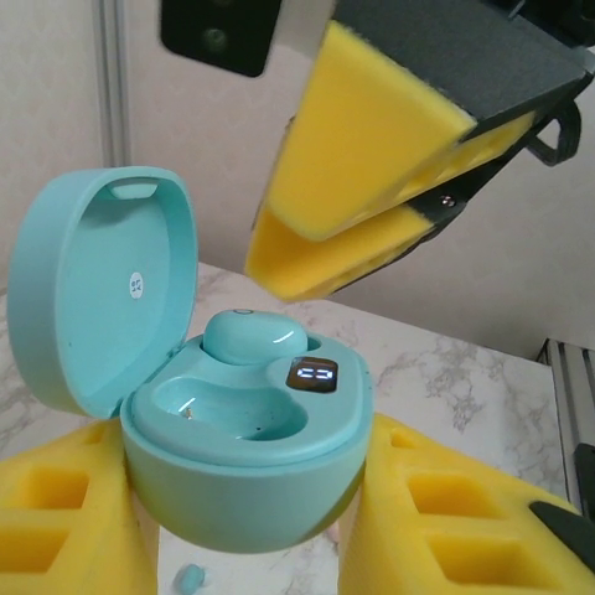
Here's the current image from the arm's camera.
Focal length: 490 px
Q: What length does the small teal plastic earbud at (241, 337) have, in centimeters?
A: 2.1 centimeters
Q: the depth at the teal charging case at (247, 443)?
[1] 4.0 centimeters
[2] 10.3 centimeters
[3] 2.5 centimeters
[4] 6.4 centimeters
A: [4] 6.4 centimeters
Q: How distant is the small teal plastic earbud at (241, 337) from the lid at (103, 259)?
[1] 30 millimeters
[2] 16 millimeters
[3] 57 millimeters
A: [1] 30 millimeters
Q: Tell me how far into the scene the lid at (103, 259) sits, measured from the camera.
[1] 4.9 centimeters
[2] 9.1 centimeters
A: [2] 9.1 centimeters
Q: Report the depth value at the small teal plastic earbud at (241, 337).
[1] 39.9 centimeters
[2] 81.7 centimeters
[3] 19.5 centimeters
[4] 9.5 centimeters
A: [4] 9.5 centimeters
